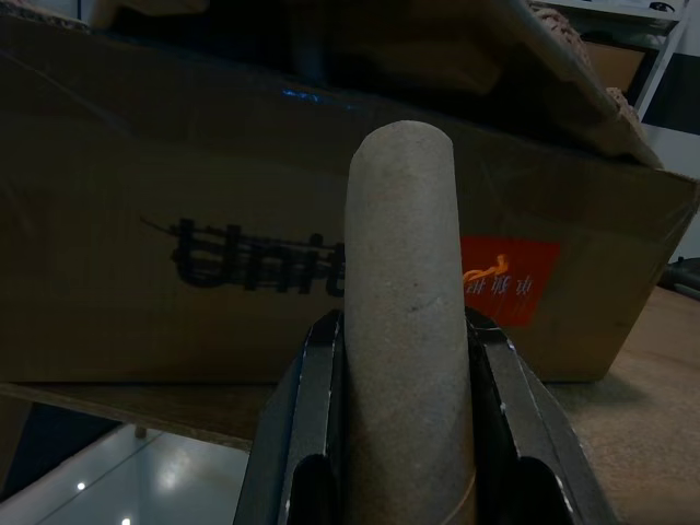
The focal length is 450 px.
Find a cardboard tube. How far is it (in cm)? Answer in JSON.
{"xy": [409, 442], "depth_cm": 7.0}
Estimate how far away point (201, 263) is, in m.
0.204
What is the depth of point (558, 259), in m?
0.281
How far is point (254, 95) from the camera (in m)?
0.186
